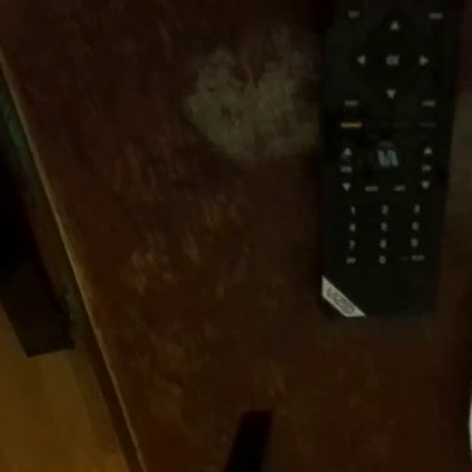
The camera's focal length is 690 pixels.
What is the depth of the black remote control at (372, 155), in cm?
30.0
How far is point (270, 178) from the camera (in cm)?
30.7
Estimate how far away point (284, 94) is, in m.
0.29
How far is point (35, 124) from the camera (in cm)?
28.3
